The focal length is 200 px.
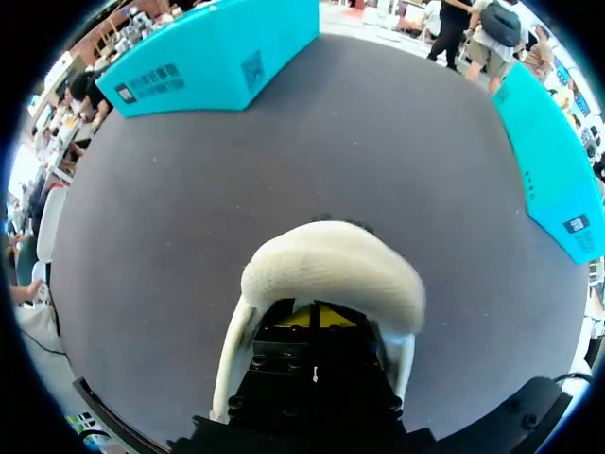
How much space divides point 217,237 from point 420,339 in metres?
0.19

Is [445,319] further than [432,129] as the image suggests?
No

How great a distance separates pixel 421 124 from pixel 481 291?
0.653 feet

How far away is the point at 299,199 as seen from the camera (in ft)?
0.54

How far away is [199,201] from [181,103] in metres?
0.17

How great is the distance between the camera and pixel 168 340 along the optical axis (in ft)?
0.43

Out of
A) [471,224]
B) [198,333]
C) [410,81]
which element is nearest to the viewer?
[198,333]

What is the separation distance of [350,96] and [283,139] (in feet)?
0.35

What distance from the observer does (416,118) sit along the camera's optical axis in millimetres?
192

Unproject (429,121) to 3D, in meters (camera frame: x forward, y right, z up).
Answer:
(0.192, 0.144, 0.140)

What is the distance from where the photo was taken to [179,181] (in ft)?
0.57

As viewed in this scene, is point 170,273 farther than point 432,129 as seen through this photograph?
No

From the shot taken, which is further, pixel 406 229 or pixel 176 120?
pixel 176 120

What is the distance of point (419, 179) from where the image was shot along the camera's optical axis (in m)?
0.17

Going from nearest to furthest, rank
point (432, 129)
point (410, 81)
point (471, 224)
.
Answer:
point (471, 224) < point (432, 129) < point (410, 81)

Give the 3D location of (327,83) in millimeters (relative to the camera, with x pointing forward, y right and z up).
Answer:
(208, 15, 196)

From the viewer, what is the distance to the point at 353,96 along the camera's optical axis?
201 millimetres

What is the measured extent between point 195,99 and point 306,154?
181 mm

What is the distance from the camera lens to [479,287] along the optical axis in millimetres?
141

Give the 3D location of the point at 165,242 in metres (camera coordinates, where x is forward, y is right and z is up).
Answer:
(0.156, -0.148, -0.010)

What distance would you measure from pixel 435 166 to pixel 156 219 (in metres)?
0.30

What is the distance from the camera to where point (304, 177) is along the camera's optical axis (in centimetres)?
17.0

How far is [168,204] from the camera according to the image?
16.6 cm
